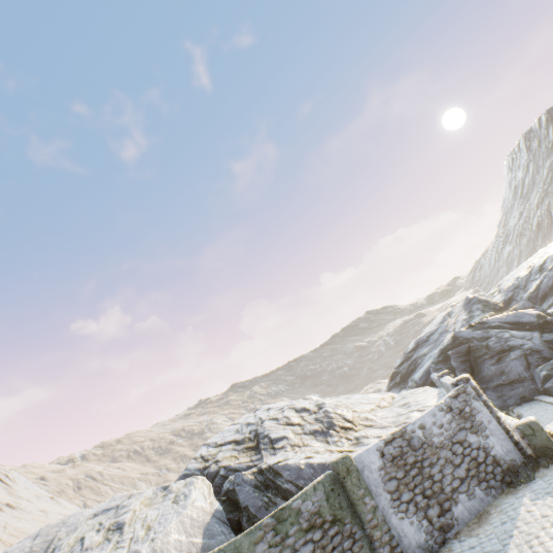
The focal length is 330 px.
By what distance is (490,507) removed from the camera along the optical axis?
10.7 m

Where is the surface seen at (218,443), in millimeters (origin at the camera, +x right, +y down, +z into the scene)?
(-3626, 10221, 20489)

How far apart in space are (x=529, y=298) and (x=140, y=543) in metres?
30.7

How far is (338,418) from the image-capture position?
62.6ft

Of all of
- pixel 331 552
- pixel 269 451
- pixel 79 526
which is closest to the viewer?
pixel 331 552

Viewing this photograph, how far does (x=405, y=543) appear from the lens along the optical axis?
9.90 m

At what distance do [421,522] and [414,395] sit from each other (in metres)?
12.5

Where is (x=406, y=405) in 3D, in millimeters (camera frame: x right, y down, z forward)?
(7551, 7554, 20188)

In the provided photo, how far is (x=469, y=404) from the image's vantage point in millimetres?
12476

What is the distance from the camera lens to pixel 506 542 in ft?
29.0

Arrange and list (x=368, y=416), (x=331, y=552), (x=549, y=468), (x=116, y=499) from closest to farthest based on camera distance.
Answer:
(x=331, y=552) < (x=549, y=468) < (x=116, y=499) < (x=368, y=416)

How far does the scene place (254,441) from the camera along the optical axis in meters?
19.2

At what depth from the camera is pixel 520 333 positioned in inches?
801

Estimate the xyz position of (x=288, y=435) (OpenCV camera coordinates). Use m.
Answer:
(0.58, 8.44, 17.99)

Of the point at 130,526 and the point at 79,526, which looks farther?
the point at 79,526

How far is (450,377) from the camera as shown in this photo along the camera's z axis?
1836cm

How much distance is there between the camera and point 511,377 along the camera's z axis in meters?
19.5

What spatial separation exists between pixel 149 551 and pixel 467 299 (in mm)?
28761

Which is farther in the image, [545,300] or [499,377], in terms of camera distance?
[545,300]

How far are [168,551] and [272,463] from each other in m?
4.41

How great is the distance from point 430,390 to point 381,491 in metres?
12.3

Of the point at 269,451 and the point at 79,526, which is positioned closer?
the point at 79,526

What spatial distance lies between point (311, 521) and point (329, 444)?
7.57 m
